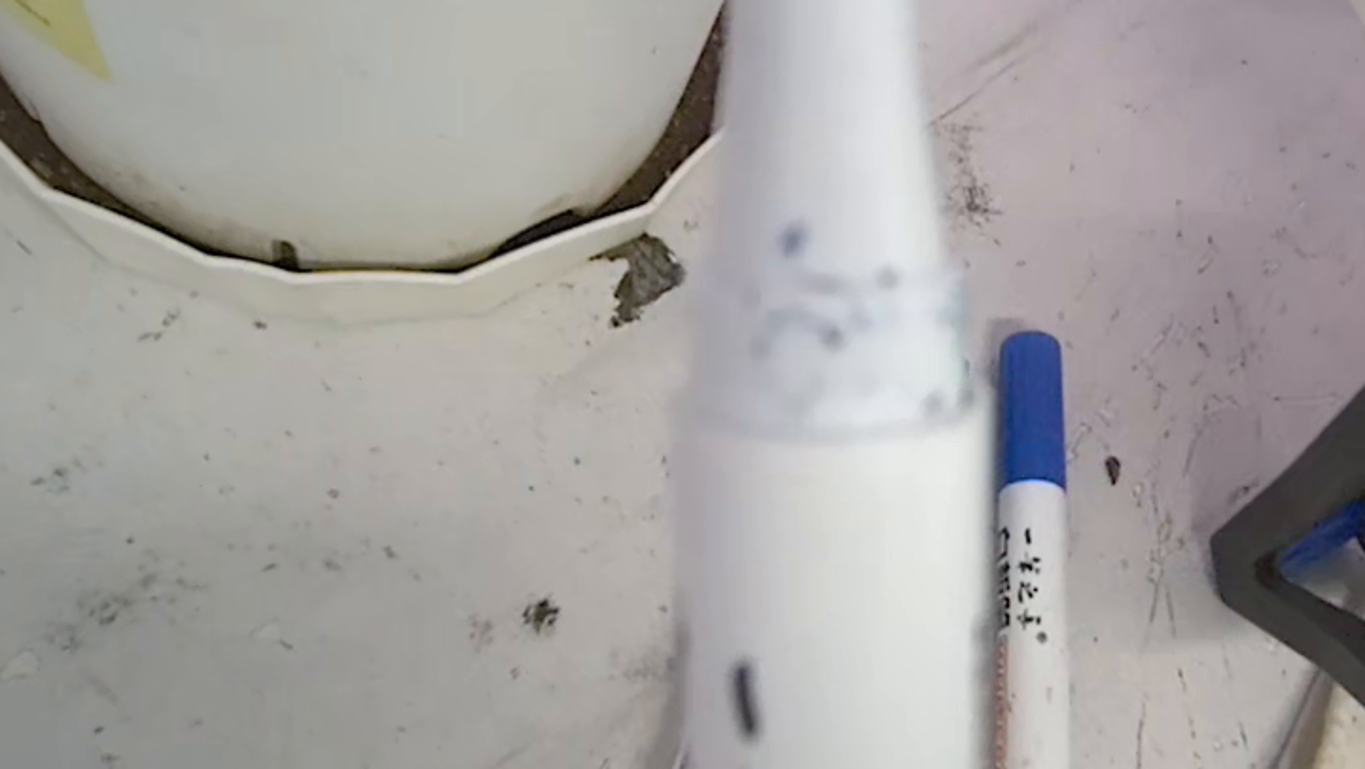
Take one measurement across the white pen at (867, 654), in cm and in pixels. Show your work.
True span ~ 1.2 cm
Edges: (686, 658), (983, 652)
Apparent span = sqrt((983 - 686)**2 + (658 - 652)**2) = 297 px
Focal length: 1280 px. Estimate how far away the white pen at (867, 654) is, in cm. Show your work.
Distance = focal length * true span / apparent span = 1280 * 1.2 / 297 = 5.2 cm
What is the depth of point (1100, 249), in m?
0.304
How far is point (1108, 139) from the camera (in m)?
0.320
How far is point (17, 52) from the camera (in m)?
0.198
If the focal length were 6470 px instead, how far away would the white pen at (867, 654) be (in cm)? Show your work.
Distance = focal length * true span / apparent span = 6470 * 1.2 / 297 = 26.1 cm
